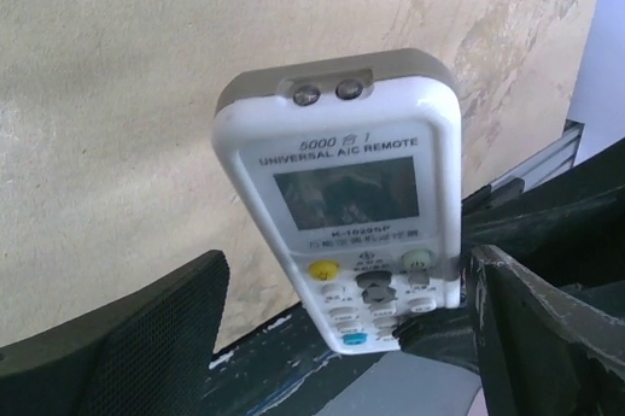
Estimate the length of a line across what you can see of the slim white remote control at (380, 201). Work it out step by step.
Actual size ≈ 4.6 cm
Edge pixels: (255, 220), (460, 190)
Size in the image = √((460 - 255)² + (220 - 190)²) = 207 px
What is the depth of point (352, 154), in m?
0.100
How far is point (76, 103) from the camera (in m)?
0.191
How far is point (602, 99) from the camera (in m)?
0.699
